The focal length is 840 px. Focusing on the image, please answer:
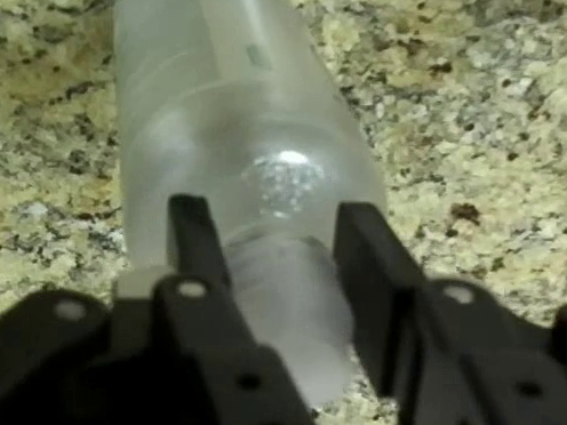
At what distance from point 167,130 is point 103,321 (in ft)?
0.239

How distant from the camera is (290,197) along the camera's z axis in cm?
16.8

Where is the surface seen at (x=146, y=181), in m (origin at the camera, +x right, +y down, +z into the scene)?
(-0.030, -0.007, 0.181)

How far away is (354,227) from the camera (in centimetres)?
16.2

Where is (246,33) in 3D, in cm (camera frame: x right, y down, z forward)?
(-0.9, -4.4, 20.6)

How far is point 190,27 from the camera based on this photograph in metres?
0.212

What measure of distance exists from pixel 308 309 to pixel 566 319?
4.3cm

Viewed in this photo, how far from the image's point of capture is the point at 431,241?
37.8 cm

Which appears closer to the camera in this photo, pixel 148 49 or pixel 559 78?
pixel 148 49

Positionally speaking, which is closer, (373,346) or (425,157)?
(373,346)

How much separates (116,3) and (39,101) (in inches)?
1.91

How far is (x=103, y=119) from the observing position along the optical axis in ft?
0.991

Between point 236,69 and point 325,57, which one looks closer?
point 236,69

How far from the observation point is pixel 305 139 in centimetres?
17.5

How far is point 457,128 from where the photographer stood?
0.344m

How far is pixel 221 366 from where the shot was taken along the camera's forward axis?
0.102 meters

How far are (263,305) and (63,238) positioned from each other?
0.650 feet

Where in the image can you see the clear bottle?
(240, 88)
